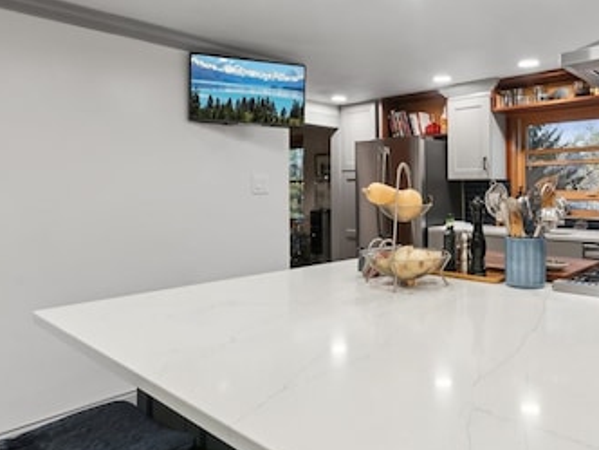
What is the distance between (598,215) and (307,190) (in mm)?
3115

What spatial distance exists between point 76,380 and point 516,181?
12.4 feet

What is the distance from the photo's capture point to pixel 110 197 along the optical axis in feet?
10.4

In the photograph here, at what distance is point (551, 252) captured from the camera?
3.65 m

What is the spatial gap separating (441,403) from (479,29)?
2.73 metres

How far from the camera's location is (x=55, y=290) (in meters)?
3.02

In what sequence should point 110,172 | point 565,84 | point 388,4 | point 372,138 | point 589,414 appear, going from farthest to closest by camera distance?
point 372,138 > point 565,84 > point 110,172 > point 388,4 > point 589,414

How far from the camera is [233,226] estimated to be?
146 inches

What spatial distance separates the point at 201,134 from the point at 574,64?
97.8 inches

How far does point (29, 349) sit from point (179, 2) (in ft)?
6.36

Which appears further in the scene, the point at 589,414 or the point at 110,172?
the point at 110,172

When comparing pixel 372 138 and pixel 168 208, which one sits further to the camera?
pixel 372 138

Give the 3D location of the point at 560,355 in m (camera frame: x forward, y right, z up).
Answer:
(1.01, 0.55, -0.27)

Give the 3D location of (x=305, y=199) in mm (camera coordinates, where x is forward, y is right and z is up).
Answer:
(5897, 113, 308)

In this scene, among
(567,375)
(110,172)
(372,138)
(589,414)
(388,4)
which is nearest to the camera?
(589,414)

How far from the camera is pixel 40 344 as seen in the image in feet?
9.79

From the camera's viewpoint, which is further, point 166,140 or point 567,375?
point 166,140

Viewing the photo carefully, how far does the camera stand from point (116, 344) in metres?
1.36

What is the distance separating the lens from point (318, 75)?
4.28m

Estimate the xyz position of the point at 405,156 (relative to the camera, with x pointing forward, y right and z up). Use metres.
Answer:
(4.60, 1.00, 0.65)

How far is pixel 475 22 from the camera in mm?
2800

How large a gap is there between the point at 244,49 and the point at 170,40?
0.53 meters

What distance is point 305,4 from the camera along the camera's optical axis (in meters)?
2.67
